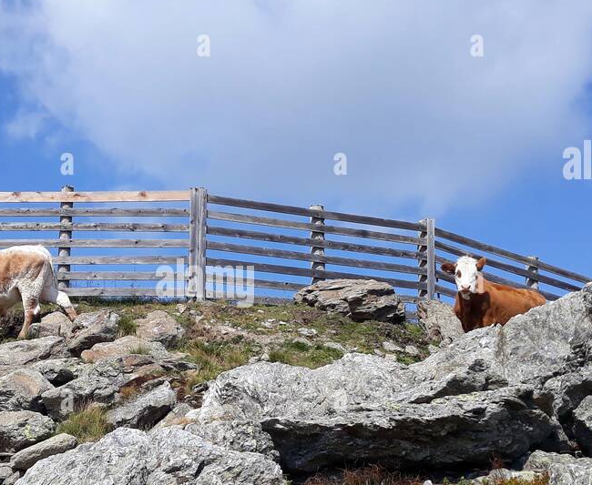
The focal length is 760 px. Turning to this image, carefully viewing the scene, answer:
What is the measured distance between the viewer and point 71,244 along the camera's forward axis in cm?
2126

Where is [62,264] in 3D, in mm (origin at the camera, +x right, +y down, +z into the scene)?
(-6706, 607, 21193)

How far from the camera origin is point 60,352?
15851mm

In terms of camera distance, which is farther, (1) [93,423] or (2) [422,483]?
(1) [93,423]

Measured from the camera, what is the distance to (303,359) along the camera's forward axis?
16.9 m

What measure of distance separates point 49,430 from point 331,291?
36.0ft

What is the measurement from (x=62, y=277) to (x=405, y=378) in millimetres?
12952

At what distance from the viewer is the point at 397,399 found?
1037 centimetres

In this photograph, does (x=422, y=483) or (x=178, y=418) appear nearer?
(x=422, y=483)

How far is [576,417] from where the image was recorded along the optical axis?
11113 millimetres

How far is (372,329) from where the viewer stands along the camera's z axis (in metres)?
20.0

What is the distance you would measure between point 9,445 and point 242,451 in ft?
13.6

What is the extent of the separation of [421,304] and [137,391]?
12.0 m

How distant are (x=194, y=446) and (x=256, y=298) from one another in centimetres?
1141

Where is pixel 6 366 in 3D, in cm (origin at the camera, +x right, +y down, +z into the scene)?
(-616, 262, 1538)

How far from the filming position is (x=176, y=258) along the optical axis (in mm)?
21558

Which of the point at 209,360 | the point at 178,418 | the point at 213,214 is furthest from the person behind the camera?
the point at 213,214

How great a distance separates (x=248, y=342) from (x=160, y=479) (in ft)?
26.7

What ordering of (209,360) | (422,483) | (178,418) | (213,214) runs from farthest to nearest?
1. (213,214)
2. (209,360)
3. (178,418)
4. (422,483)

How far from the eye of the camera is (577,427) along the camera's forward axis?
11052mm

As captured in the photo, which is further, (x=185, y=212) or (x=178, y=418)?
(x=185, y=212)

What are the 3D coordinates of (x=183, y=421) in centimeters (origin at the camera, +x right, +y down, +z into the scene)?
(-177, 283, 1161)

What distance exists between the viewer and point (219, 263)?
21.8m
